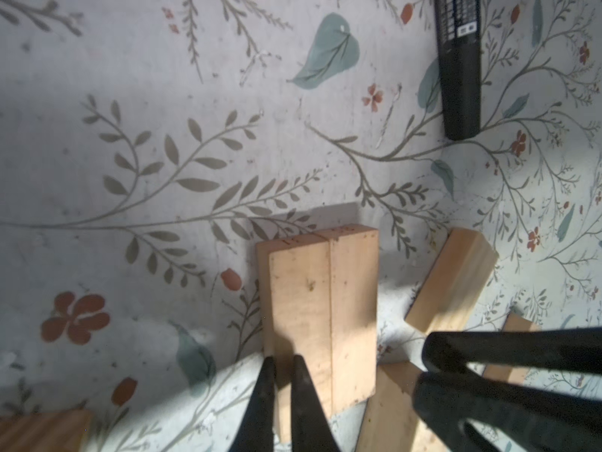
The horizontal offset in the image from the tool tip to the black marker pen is 3.2 inches right.
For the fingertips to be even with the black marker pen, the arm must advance 2.7 inches.
